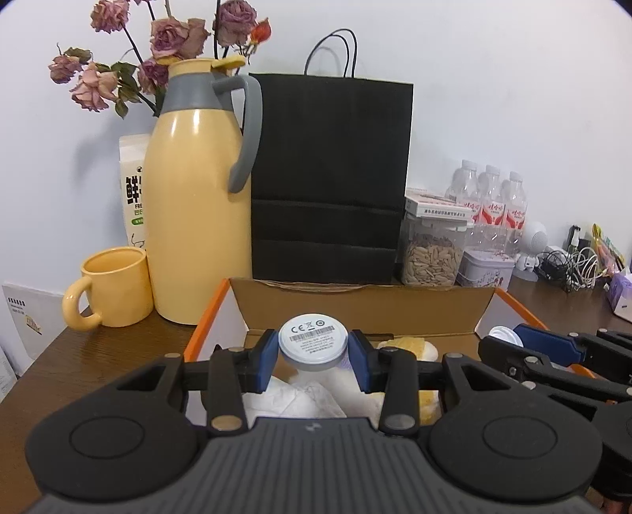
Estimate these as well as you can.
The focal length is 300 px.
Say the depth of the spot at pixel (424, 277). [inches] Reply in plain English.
Roughly 18.3 inches from the viewpoint.
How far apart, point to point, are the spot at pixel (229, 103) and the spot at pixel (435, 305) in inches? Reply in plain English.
Straight line: 13.0 inches.
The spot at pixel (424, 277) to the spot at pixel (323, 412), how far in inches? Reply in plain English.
Estimated: 13.7 inches.
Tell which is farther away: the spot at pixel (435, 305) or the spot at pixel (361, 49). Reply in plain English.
The farther one is the spot at pixel (361, 49).
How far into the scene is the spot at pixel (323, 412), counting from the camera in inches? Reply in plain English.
The depth is 6.8 inches.
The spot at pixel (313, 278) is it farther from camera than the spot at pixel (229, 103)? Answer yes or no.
yes
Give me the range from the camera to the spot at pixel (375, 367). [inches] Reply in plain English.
4.0 inches from the camera.
